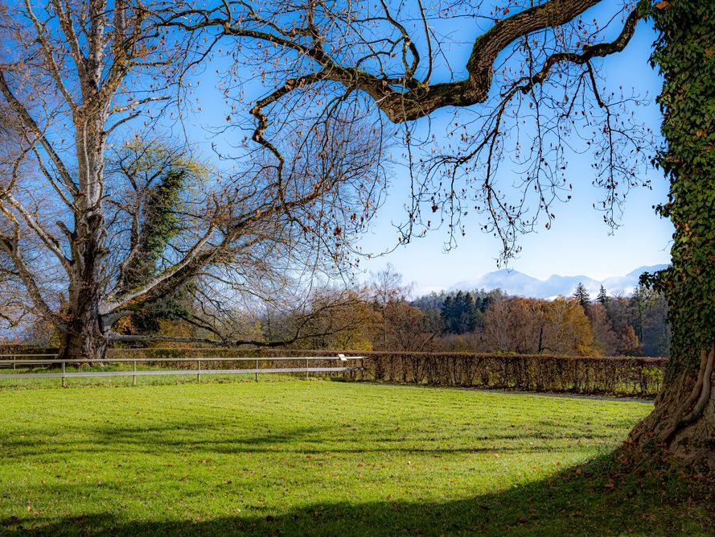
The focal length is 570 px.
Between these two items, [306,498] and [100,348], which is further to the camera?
[100,348]

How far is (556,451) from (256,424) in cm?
521

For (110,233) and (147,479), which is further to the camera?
(110,233)

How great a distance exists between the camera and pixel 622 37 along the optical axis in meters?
7.56

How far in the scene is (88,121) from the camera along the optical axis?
48.8 ft

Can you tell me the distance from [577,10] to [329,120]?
11.1 feet

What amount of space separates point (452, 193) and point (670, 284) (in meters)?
2.70

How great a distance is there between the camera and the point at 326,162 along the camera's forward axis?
573 cm

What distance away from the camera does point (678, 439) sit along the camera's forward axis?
18.7ft

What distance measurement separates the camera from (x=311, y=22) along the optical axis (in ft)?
18.2

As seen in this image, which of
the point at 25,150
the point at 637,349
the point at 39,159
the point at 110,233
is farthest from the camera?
the point at 637,349

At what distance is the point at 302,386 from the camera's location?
18319 millimetres

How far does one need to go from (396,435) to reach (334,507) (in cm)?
412

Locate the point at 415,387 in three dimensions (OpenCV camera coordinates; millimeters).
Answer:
(1998, 4110, 19712)

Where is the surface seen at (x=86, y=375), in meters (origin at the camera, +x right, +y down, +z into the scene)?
(-7.94, 3.13, 16.75)

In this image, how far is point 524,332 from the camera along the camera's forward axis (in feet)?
164

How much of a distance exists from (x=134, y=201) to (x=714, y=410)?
21272mm

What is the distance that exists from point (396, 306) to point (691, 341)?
32829 mm

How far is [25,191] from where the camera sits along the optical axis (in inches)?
703

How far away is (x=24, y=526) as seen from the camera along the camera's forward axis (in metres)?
4.97

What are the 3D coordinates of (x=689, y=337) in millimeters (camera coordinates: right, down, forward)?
(3507, 730, 6019)

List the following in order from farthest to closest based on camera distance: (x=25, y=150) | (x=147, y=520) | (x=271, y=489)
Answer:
1. (x=25, y=150)
2. (x=271, y=489)
3. (x=147, y=520)

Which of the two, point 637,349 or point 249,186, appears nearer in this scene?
point 249,186
